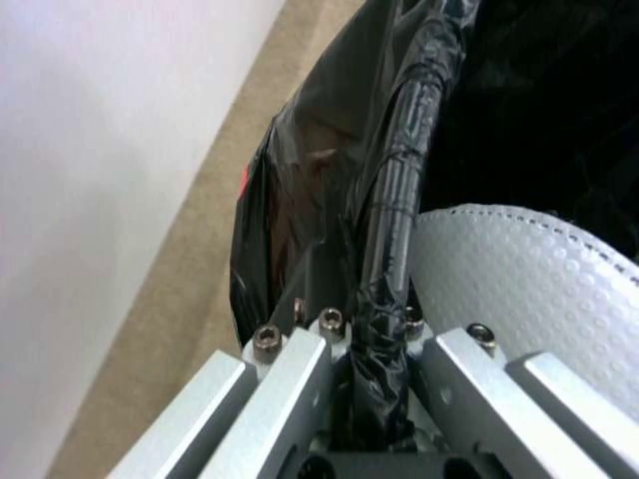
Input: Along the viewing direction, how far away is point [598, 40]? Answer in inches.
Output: 5.9 in
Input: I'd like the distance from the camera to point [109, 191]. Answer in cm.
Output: 39.4 cm
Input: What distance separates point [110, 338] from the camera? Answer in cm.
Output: 45.5 cm
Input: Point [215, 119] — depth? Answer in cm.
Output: 66.4 cm
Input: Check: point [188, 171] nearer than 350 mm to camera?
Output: no
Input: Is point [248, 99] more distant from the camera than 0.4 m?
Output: yes
